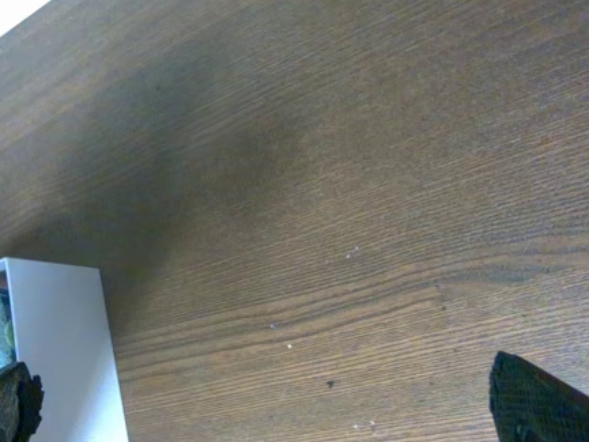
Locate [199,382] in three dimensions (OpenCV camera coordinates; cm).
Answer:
(-7.2, 12.1, 32.3)

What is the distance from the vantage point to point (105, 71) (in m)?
0.417

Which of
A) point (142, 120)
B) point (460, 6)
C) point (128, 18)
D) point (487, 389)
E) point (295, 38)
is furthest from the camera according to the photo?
point (128, 18)

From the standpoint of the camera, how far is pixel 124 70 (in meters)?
0.409

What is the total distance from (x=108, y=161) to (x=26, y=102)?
15.1 cm

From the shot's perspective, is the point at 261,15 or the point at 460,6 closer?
the point at 460,6

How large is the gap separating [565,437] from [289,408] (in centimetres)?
24.5

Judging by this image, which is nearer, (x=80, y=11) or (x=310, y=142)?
(x=310, y=142)

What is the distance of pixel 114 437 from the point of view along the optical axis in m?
0.325

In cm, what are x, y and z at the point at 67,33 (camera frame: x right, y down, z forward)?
(-24.3, -20.2, 44.8)

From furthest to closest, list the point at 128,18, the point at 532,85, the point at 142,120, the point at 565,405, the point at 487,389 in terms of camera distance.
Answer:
the point at 128,18, the point at 142,120, the point at 532,85, the point at 487,389, the point at 565,405

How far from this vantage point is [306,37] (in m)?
0.348

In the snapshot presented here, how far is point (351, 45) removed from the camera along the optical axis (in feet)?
1.095

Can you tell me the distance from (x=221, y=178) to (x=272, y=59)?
0.343 ft

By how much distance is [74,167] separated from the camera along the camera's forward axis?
40.8 centimetres

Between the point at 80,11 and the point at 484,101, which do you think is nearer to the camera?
the point at 484,101

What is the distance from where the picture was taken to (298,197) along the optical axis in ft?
1.066

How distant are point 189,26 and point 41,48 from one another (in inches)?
7.75

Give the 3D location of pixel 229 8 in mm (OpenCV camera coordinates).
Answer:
(-57, -184, 379)

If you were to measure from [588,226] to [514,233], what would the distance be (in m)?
0.036

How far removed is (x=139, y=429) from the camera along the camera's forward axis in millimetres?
332

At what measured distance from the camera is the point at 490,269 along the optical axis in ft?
0.904

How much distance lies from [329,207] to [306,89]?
0.095 metres
